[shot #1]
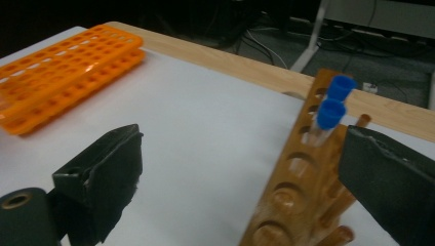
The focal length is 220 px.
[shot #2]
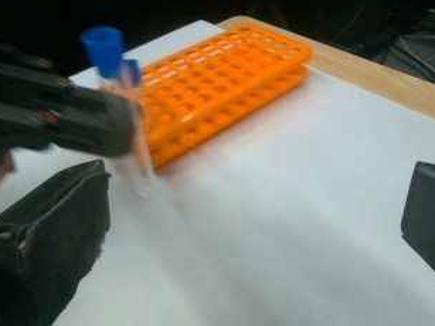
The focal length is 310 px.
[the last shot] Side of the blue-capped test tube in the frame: left.
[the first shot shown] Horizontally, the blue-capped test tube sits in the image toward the right.
